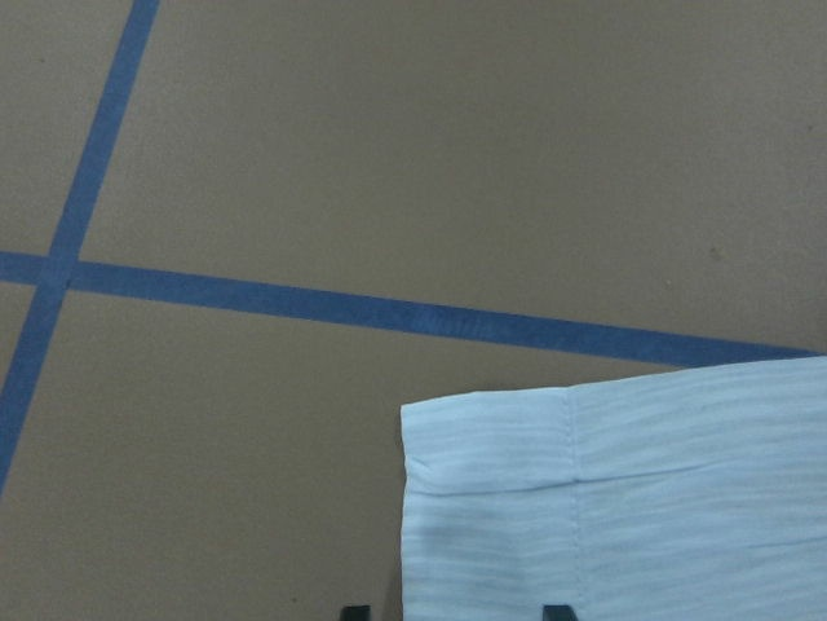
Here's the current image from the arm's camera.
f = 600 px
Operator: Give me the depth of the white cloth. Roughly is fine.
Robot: 17 centimetres.
